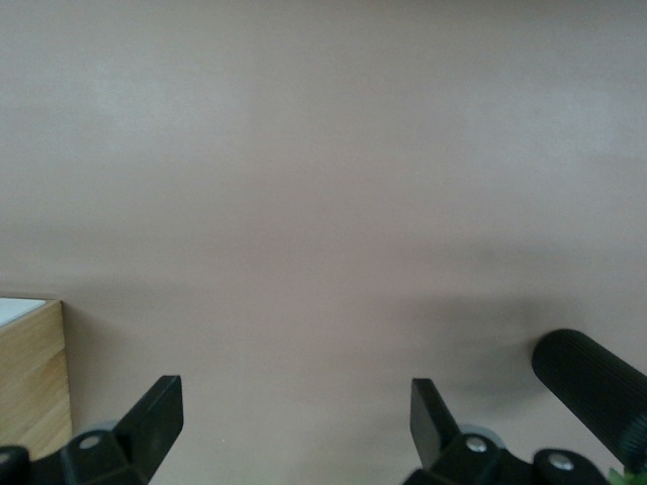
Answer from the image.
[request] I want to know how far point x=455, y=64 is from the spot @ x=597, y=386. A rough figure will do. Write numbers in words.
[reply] forty-four centimetres
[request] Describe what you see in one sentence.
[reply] Two black gripper fingers reach in from the bottom over a plain, pale, slightly shiny surface, with part of a wood-grained object with a white top at the left and a black ribbed cylinder beside a bit of green at the lower right.
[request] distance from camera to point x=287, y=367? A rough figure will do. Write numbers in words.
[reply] fifty-nine centimetres
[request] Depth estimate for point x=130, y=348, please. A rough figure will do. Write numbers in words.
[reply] fifty-eight centimetres
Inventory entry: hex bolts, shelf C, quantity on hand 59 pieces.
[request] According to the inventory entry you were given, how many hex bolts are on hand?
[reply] 59 pieces
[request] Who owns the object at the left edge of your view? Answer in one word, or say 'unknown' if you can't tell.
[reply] Unknown
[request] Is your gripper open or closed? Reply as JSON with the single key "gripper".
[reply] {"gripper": "open"}
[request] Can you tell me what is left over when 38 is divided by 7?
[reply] A remainder of 3
